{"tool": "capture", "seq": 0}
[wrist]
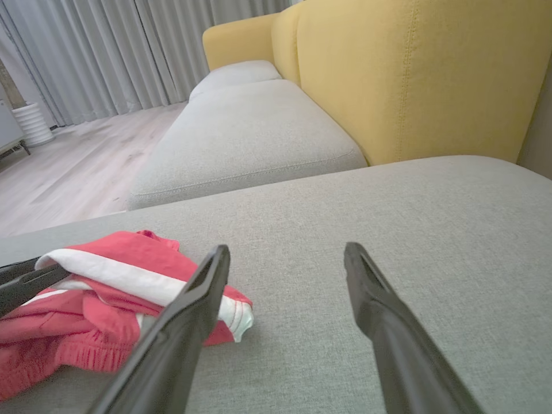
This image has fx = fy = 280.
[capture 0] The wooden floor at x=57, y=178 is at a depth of 187.3 cm.
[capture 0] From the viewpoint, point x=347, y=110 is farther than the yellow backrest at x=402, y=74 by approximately 27.1 cm.
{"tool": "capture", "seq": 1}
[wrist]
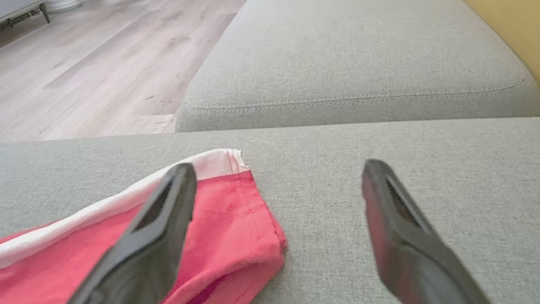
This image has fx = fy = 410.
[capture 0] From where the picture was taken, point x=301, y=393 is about 18.1 cm away.
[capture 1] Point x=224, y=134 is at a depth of 48.6 cm.
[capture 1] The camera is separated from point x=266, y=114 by 61.0 cm.
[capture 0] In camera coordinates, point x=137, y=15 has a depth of 311.8 cm.
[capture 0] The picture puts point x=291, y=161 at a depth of 61.4 cm.
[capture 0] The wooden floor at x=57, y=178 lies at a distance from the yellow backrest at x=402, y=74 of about 214.1 cm.
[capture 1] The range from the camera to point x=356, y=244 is 28.9 cm.
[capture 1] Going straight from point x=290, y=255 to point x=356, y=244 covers 4.7 cm.
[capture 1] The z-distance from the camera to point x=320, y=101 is 59.4 cm.
